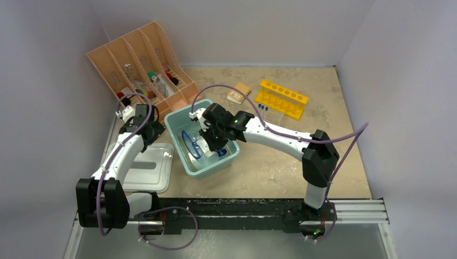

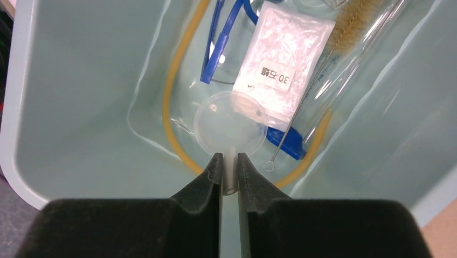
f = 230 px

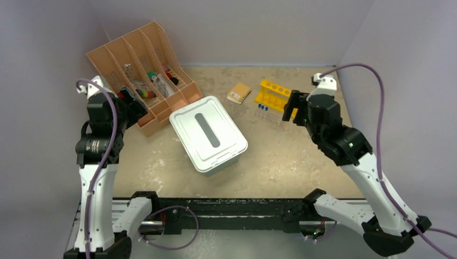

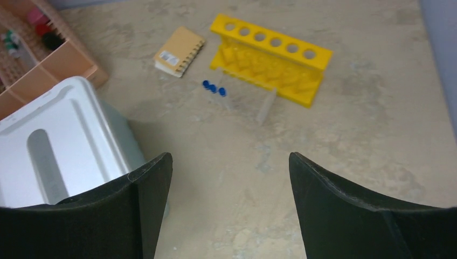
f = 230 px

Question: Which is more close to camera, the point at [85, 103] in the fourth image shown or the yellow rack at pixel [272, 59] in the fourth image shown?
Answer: The point at [85, 103] in the fourth image shown.

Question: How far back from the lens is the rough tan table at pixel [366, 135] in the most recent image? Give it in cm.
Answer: ~44.3 cm.

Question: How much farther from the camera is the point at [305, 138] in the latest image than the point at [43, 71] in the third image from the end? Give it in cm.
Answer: 33.7 cm.

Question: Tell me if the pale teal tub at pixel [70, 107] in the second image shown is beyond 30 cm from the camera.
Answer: No.

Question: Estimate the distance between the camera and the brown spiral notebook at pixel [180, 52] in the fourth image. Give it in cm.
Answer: ~53.7 cm.

